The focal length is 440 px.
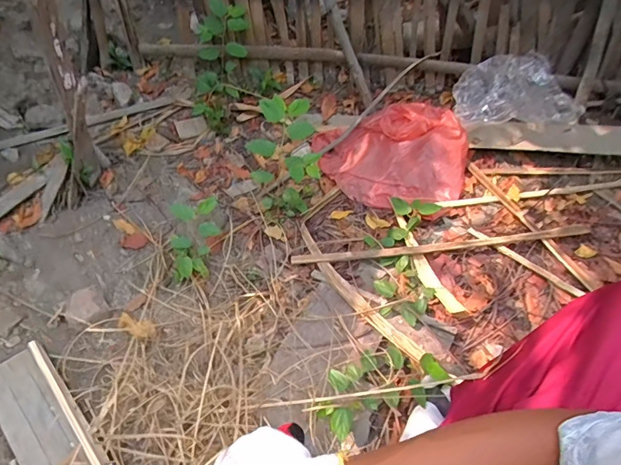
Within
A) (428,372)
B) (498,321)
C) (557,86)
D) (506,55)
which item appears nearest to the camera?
(428,372)

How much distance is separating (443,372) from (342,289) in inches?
9.95

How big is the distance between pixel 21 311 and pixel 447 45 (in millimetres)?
1248

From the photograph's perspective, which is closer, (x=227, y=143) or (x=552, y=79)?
(x=552, y=79)

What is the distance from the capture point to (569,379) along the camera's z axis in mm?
496

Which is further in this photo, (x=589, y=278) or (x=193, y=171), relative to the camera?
(x=193, y=171)

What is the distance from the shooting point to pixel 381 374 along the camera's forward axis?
0.800m

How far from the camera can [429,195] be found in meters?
1.146

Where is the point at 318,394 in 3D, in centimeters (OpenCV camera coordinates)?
(1.3, 28.6, 76.7)

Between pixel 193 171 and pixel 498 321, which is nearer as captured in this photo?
pixel 498 321

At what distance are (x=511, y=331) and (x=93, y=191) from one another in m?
1.007

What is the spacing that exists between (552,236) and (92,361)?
100.7 cm

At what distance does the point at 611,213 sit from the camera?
106.0 cm

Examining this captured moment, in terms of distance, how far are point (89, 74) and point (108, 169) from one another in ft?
1.393

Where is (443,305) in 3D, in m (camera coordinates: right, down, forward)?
(0.273, 0.151, 0.907)

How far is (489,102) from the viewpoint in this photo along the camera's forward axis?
1178 mm

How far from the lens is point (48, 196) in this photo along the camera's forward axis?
3.365ft

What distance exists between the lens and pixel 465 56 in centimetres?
130.3

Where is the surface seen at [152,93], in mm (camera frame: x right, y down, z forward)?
(-481, -421, 1347)

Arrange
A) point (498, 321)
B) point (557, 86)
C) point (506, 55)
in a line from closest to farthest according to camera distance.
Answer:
point (498, 321) < point (557, 86) < point (506, 55)

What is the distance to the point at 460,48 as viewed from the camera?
128.7cm

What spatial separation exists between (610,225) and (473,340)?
1.555ft

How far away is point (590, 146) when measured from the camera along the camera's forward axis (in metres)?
1.105
